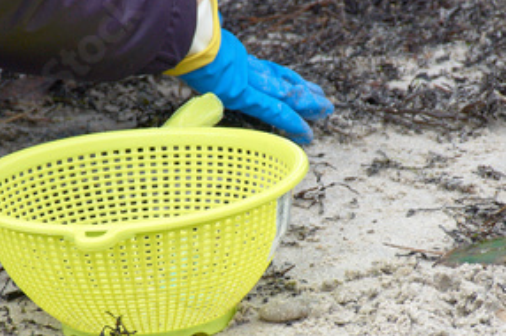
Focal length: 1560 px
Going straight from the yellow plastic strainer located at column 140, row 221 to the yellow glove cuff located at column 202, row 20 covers 270 mm.
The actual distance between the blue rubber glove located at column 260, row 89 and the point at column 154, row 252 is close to 295 mm.
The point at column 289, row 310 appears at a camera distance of 940 mm.
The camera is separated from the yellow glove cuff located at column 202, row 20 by 1106 mm.
